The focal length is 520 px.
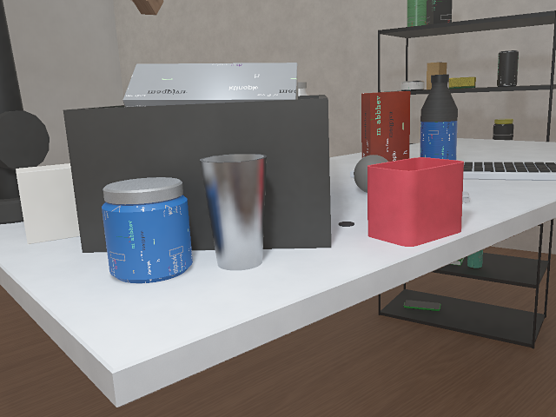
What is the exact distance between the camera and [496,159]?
1219 mm

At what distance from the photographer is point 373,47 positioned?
3.109 meters

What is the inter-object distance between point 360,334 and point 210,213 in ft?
5.151

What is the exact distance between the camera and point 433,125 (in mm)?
886

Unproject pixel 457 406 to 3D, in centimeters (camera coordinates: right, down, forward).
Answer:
(52.6, 58.0, 151.3)

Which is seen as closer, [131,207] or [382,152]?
[131,207]

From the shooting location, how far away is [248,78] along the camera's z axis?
0.591m

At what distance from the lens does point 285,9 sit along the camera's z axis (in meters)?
3.393

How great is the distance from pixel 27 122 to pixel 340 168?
2.184 feet

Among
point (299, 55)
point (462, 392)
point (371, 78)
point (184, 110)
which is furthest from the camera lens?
point (299, 55)

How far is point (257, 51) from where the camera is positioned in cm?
358.2

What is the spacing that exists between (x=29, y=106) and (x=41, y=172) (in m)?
3.517

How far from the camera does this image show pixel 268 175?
58.5 centimetres

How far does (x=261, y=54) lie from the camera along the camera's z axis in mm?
3567

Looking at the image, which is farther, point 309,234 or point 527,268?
point 527,268

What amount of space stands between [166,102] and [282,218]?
0.185m

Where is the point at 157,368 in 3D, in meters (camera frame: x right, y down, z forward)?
(-0.087, 0.116, 0.373)

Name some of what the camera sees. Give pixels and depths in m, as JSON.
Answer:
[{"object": "cup", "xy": [236, 208], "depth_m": 0.515}, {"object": "box", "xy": [48, 202], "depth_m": 0.673}]
